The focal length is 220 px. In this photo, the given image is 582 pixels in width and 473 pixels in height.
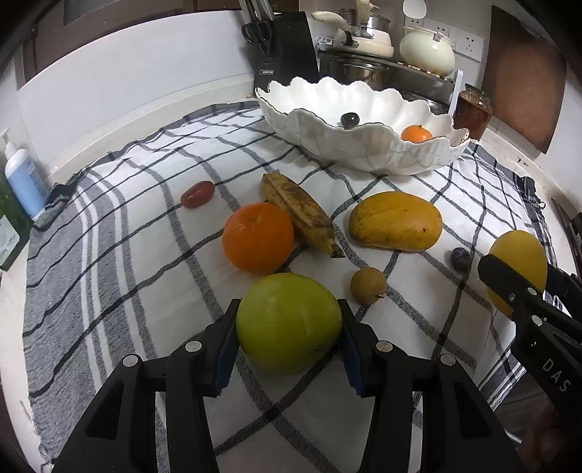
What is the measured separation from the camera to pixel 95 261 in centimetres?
15.1

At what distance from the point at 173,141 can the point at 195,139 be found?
43mm

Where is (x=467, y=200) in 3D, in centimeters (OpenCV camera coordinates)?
(22.2, -5.8, 20.7)

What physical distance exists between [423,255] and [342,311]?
3.99 inches

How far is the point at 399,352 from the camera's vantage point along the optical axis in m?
0.069

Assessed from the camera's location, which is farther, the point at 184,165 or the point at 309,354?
the point at 184,165

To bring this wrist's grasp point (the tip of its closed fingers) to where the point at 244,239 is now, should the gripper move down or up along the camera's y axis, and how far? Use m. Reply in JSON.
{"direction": "up", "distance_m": 0.039}

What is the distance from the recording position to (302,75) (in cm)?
41.3

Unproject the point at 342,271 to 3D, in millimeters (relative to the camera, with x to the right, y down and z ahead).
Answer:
(36, 16, 148)

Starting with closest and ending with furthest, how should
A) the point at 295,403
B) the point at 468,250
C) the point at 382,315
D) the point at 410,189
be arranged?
the point at 295,403
the point at 382,315
the point at 468,250
the point at 410,189

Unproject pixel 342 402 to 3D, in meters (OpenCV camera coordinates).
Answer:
(0.029, 0.083, 0.095)

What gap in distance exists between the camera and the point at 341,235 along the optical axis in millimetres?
164

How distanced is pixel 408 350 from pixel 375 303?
0.125 ft

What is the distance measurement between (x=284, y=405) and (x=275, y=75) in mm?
537

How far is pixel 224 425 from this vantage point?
0.086 m

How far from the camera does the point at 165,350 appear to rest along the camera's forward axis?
111mm

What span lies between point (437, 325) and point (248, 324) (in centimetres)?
12.1

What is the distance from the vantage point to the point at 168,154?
261 millimetres

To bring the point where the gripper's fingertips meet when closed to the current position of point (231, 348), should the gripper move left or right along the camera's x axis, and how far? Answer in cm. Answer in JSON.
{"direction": "left", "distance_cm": 2.4}

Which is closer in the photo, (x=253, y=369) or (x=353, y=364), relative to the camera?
(x=353, y=364)

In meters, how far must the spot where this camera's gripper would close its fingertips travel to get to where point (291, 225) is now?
0.050

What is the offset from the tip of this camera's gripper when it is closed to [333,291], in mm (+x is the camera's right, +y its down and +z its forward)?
(29, -7, 8)

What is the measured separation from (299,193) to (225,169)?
0.113 m

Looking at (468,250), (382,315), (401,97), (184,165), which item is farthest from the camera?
(401,97)

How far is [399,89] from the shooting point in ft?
1.450

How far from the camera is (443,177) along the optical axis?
0.235m

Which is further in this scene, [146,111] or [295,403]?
[146,111]
